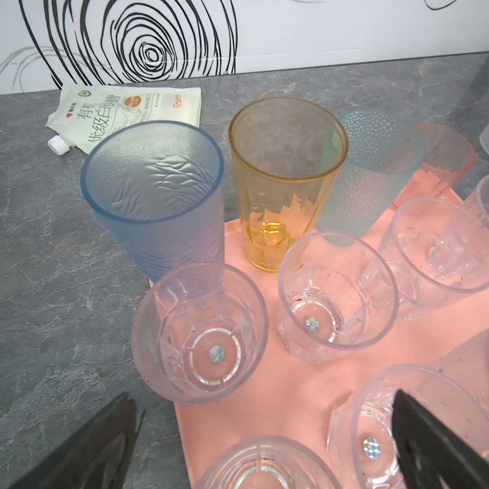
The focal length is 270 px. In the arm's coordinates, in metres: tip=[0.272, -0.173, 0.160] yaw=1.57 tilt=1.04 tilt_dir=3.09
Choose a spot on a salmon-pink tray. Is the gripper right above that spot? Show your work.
Salmon-pink tray: at (300, 389)
Going straight down, the gripper lands at: (246, 424)
Gap right in the picture ≈ 0.045 m
Gap up in the picture ≈ 0.024 m
Picture right, in the arm's axes = (cos(yaw), sin(yaw)) = (cos(1.57), sin(1.57)) = (0.001, 1.000)
Picture up, in the arm's axes = (-sin(yaw), cos(yaw)) = (-1.000, 0.001)
Move = gap right · picture right + gap up · picture up = 0.045 · (0.001, 1.000) + 0.024 · (-1.000, 0.001) = (-0.024, 0.045) m
Goal = tip + move = (0.272, -0.173) + (-0.024, 0.045) = (0.248, -0.128) m
Length of the move = √((-0.024)² + 0.045²) = 0.051 m
Lined up (within 0.02 m)? 0.051 ≥ 0.02, so no
